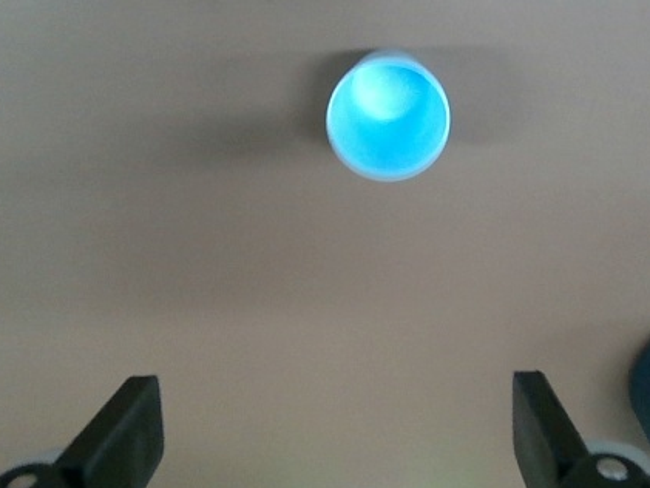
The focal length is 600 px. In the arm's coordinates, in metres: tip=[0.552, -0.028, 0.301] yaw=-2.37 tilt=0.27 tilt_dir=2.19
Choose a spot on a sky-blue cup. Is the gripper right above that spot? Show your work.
Sky-blue cup: at (386, 110)
Where the gripper would land: (376, 90)
Offset right in the image ~ 0.007 m
Offset up in the image ~ -0.015 m
Image right, in the arm's axes = (cos(yaw), sin(yaw)) = (cos(-2.37), sin(-2.37)) = (-0.717, -0.697)
Image up, in the arm's axes = (-sin(yaw), cos(yaw)) = (0.697, -0.717)
Move = offset right * image right + offset up * image up = 0.007 * (-0.717, -0.697) + (-0.015) * (0.697, -0.717) = (-0.015, 0.006) m
Target = tip + move = (0.552, -0.028) + (-0.015, 0.006) = (0.537, -0.022) m
Distance to move = sqrt((-0.015)**2 + 0.006**2) = 0.016 m
Lined up (within 0.02 m)? 0.016 < 0.02, so yes
